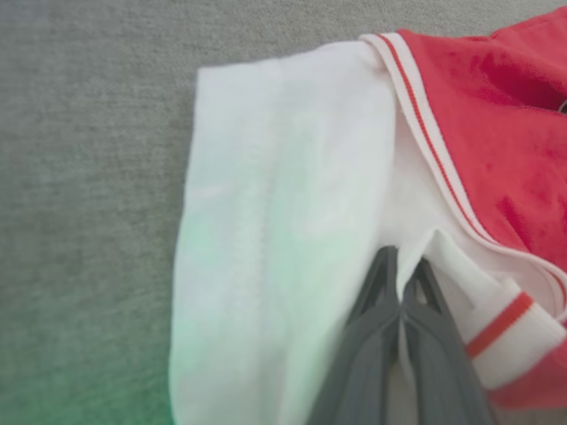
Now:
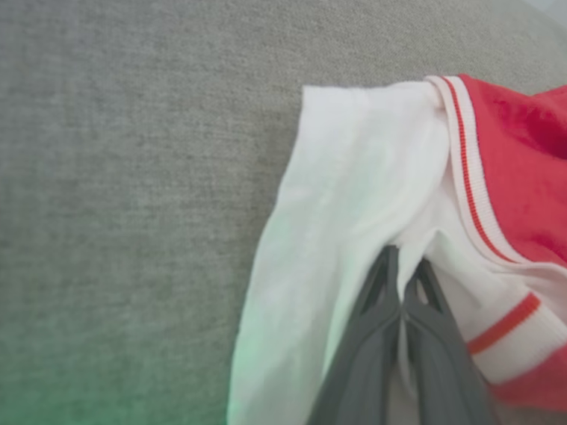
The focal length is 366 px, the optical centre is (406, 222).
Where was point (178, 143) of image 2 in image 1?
[79, 115]
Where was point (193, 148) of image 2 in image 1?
[96, 119]
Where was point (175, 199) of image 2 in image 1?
[79, 173]
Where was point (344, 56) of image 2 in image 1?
[268, 6]
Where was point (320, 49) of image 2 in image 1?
[238, 1]
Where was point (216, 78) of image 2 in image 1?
[118, 43]
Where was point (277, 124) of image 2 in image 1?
[191, 85]
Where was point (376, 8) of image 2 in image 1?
out of view
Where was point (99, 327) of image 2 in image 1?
[10, 307]
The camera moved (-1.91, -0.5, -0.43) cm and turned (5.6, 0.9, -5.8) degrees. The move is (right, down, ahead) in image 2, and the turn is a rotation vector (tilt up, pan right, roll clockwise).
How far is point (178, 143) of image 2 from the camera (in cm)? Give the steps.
Same point in image 1: (79, 115)
Lens distortion: too large to triangulate
Estimated depth ≈ 8.6 cm
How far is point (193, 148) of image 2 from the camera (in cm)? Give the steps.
Same point in image 1: (96, 119)
Lens distortion: too large to triangulate
Estimated depth ≈ 8.7 cm
